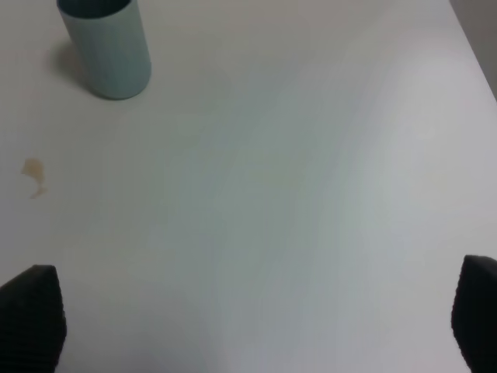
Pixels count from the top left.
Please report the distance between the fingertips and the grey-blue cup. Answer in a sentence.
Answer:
The gap between the jaw tips and the grey-blue cup is about 0.363m.
